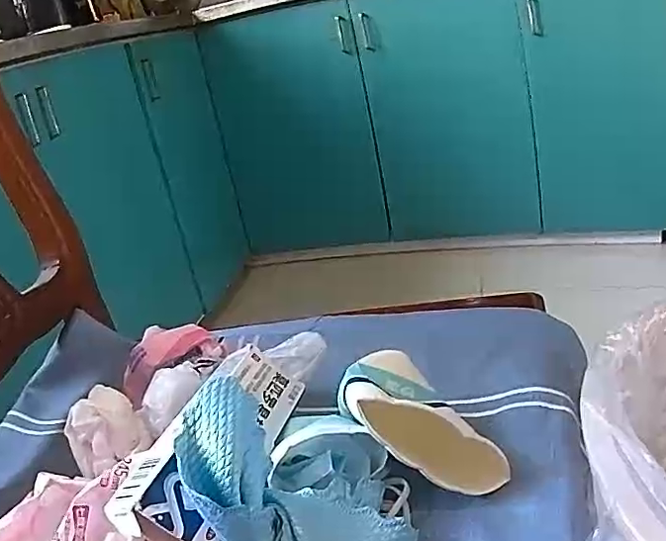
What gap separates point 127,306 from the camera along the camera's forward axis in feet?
3.882

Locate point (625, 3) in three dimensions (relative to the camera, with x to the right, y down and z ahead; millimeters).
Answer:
(726, -709, 1309)

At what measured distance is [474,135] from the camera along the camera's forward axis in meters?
1.544

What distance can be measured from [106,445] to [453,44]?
139.9 cm

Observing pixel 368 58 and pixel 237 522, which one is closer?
pixel 237 522

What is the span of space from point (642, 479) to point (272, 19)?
153.4cm

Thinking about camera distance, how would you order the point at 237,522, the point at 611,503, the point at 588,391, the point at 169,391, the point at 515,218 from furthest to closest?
the point at 515,218, the point at 169,391, the point at 588,391, the point at 237,522, the point at 611,503

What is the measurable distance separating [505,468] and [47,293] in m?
0.396

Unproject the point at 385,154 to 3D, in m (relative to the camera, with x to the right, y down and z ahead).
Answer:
(0.140, -0.314, 1.618)

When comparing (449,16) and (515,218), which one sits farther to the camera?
(515,218)

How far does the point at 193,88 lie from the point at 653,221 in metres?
1.277

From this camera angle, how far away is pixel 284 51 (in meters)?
1.550

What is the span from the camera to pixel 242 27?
5.042 feet

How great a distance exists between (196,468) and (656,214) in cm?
160.6

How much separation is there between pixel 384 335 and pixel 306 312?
1.070 meters

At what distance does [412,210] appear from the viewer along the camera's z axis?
5.474ft

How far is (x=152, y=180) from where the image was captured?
132.4 cm

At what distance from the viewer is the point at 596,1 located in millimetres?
1328

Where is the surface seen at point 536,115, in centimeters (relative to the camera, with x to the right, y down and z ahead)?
(52.0, -41.8, 148.7)

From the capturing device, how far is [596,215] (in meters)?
1.557

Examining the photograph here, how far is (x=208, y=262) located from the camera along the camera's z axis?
1541mm

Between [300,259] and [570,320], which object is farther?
[300,259]

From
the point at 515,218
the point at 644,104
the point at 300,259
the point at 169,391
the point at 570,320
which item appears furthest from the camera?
the point at 300,259
